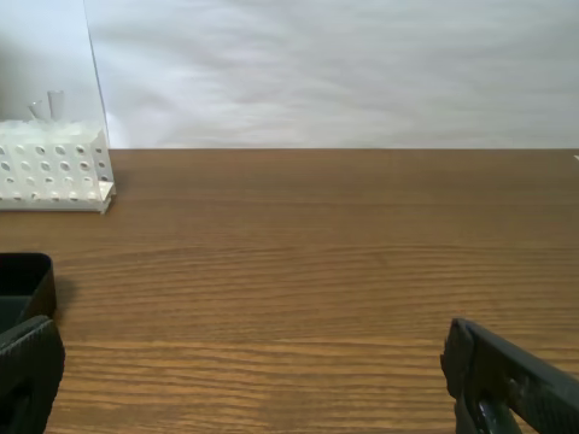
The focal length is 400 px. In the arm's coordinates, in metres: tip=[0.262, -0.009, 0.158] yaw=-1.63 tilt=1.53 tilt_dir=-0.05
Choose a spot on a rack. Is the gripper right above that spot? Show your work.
Rack: at (18, 163)
Spot straight below the gripper: below the picture
Offset right in the picture ≈ -0.269 m
Offset up in the picture ≈ 0.337 m
Picture right, in the arm's axes = (cos(yaw), sin(yaw)) = (cos(-1.63), sin(-1.63)) = (-0.059, -0.998)
Picture up, in the arm's axes = (-sin(yaw), cos(yaw)) = (0.998, -0.059)
Move = offset right × picture right + offset up × picture up = -0.269 × (-0.059, -0.998) + 0.337 × (0.998, -0.059) = (0.352, 0.249) m
Goal = tip + move = (0.262, -0.009) + (0.352, 0.249) = (0.614, 0.240) m
Distance to move = √(0.352² + 0.249²) = 0.431 m
Lined up (within 0.02 m)? 0.431 ≥ 0.02, so no
